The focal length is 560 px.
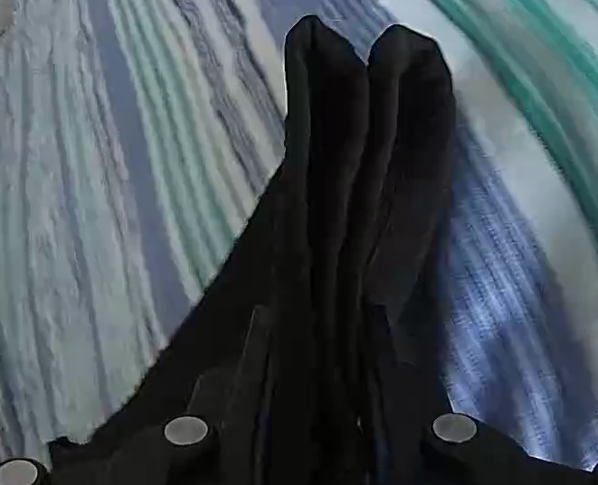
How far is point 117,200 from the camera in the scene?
451 mm

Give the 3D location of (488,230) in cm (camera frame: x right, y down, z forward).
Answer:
(4.9, -0.2, 13.8)

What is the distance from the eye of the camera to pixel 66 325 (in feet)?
2.00

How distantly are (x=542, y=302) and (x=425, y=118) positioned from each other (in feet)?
0.18

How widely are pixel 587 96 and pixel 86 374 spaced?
0.54 m

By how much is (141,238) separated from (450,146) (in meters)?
0.29

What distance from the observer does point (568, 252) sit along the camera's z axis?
0.391 feet

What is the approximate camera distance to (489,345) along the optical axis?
13.6 centimetres

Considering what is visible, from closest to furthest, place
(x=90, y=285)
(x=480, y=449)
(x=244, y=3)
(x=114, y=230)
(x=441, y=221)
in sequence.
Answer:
(x=480, y=449)
(x=441, y=221)
(x=244, y=3)
(x=114, y=230)
(x=90, y=285)

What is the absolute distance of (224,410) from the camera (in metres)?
0.09

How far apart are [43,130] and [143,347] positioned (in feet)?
1.82

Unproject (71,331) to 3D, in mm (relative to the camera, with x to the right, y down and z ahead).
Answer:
(-256, 105, 592)

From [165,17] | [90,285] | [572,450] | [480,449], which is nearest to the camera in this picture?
[480,449]

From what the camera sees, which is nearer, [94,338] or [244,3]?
[244,3]

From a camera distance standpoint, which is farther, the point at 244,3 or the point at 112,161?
the point at 112,161

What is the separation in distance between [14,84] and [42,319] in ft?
2.47

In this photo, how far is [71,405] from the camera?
1.966 feet

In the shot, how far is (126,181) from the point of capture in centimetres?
42.7

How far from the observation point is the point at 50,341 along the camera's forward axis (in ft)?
2.29

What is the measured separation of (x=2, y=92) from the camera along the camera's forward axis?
1417mm

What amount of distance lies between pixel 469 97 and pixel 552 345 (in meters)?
0.07

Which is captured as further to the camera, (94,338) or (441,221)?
(94,338)

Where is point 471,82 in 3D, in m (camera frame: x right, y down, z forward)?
(0.049, -0.044, 0.147)
